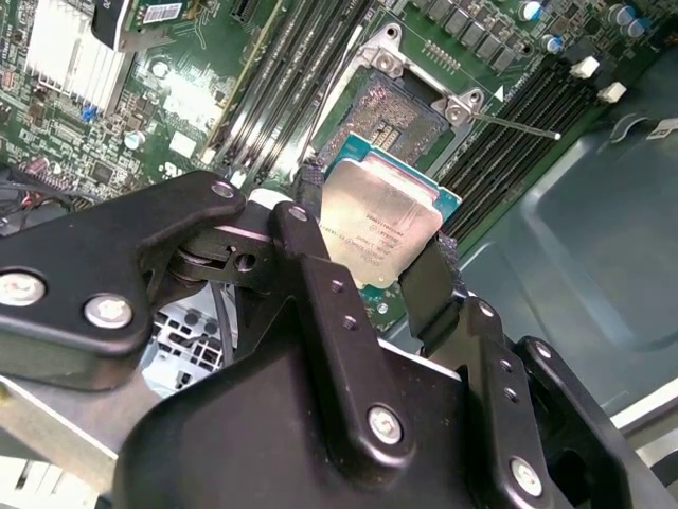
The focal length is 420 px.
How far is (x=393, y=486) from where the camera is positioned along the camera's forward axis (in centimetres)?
6.1

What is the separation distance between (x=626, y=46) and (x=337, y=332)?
0.23 metres

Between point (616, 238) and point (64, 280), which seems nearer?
point (64, 280)

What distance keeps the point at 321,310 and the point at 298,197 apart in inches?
2.22

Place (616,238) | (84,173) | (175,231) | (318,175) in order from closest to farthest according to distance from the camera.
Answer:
(175,231) < (318,175) < (616,238) < (84,173)

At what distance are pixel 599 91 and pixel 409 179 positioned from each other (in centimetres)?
14.0

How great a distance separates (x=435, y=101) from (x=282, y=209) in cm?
15.2

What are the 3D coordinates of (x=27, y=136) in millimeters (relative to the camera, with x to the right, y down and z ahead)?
(-185, -69, 248)

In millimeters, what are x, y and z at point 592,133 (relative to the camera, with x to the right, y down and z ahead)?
(141, -66, 230)

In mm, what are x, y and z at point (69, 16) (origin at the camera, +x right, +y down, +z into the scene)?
(-132, -117, 205)

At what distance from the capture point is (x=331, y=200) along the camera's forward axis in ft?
0.46

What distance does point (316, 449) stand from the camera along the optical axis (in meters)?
0.06

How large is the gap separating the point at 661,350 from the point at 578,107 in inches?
5.50

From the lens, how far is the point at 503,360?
0.10 meters

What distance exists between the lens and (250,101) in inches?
8.97

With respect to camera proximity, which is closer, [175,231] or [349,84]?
[175,231]

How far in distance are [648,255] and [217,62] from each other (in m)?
0.22

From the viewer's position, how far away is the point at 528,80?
0.22 m

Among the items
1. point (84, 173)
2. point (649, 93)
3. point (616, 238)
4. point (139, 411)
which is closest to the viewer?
point (139, 411)

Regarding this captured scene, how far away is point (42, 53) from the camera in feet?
0.70

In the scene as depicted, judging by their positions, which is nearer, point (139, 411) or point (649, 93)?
point (139, 411)

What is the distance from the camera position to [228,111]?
0.750 ft

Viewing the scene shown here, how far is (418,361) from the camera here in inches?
3.61
